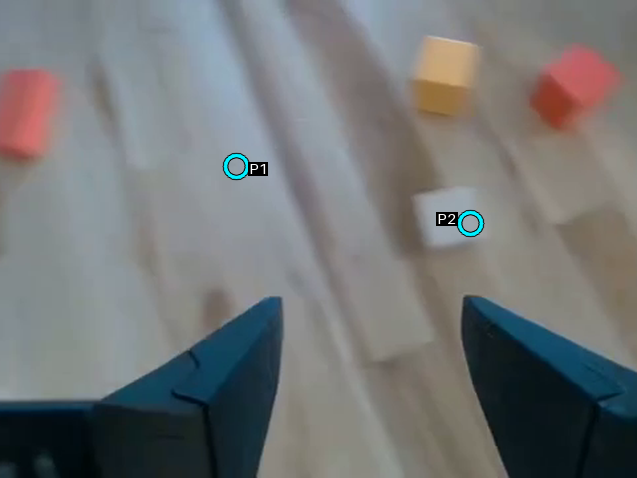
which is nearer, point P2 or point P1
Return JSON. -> {"value": "point P2"}
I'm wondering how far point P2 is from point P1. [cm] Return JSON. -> {"value_cm": 14.6}
